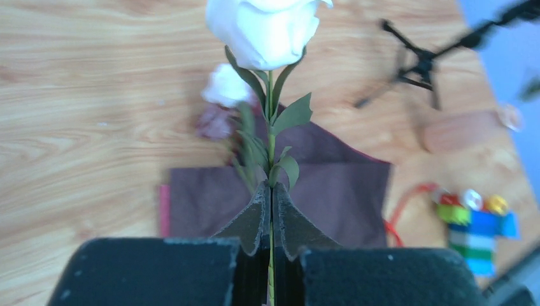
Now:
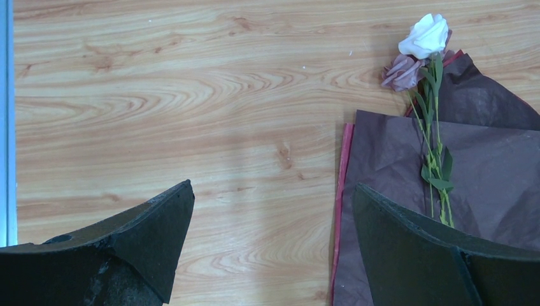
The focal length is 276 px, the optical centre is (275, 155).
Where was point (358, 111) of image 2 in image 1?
[172, 170]
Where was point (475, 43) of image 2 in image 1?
[286, 83]
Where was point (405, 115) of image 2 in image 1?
[229, 162]
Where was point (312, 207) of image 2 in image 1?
hidden
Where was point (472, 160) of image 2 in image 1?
[296, 198]
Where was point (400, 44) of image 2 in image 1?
[205, 94]
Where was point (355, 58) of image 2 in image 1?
[166, 107]
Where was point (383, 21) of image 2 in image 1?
[194, 65]
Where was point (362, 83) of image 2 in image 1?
[178, 134]
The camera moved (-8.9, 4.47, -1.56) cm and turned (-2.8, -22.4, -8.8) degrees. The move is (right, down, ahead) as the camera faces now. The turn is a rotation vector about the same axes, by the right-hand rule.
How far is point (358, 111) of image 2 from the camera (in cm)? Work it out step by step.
In image 1: (172, 170)
Lens distortion: small
With the camera's turn undone = (172, 170) rotated by (2.8, 22.4, 8.8) degrees = (284, 149)
Shift in x = 284 - 358 = -74 px
Pixels from centre = 284 - 275 = 9 px
Depth = (focal length * move right - pixels from centre * move ahead) / shift = (276 * (-8.9) - 9 * (-1.56)) / (-74) = (-2456.4 - (-14.04)) / (-74) = -2442.36 / (-74) = 33.0 cm
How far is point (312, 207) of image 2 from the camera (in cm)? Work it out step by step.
In image 1: hidden, so can't triangulate
Estimated depth ~ 33.2 cm
